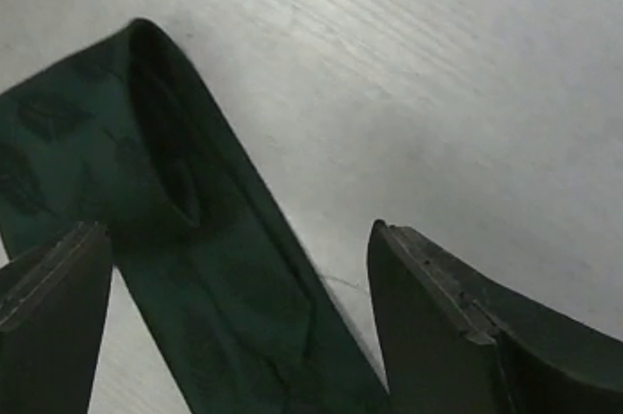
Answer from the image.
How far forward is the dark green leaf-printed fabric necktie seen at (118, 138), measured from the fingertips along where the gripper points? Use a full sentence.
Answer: Ignoring sideways offset, the dark green leaf-printed fabric necktie seen at (118, 138) is ahead of the fingertips along the tool axis by 6.7 cm.
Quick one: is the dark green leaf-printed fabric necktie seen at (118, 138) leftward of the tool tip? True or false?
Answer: True
